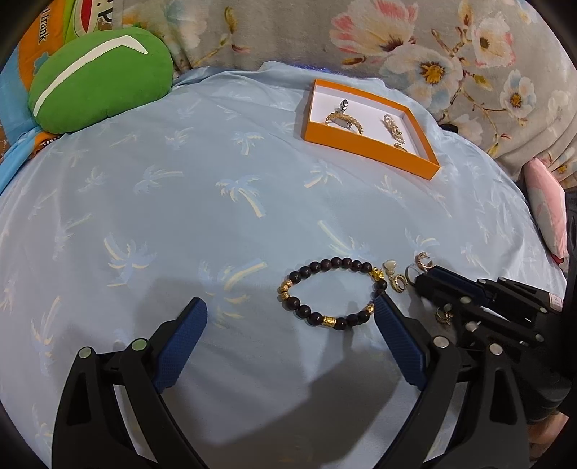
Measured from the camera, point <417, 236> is nineteen centimetres away.
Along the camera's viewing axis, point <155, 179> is eighteen centimetres out.
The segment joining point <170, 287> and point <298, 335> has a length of eight centimetres.
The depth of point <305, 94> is thirty-eight centimetres.
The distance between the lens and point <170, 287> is twelve centimetres.
